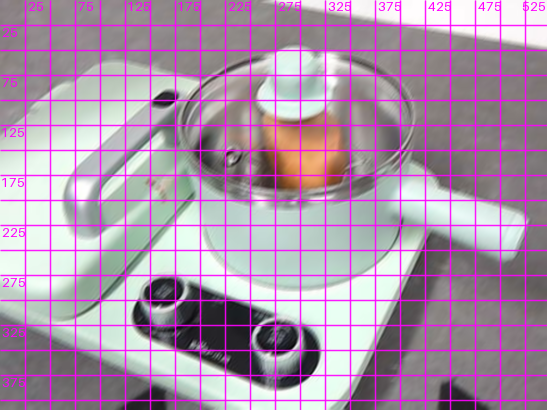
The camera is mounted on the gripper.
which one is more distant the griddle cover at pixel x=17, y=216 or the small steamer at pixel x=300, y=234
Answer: the griddle cover
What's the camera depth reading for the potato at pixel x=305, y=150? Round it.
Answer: about 38 cm
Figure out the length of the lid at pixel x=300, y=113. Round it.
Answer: about 15 cm
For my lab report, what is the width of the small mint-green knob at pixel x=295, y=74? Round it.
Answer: about 4 cm
